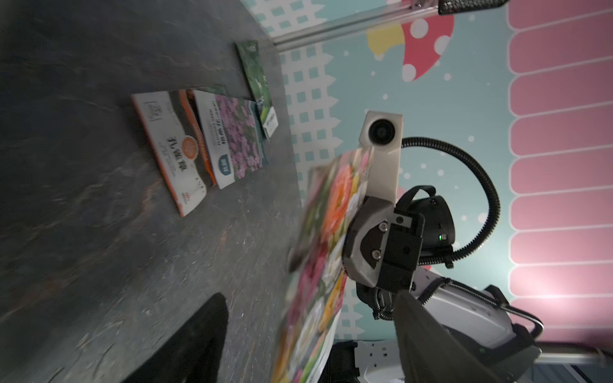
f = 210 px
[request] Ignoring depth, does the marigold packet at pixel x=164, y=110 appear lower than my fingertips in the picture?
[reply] No
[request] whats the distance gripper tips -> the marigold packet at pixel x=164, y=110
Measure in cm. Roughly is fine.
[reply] Approximately 21 cm
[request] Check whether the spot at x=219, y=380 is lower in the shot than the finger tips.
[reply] Yes
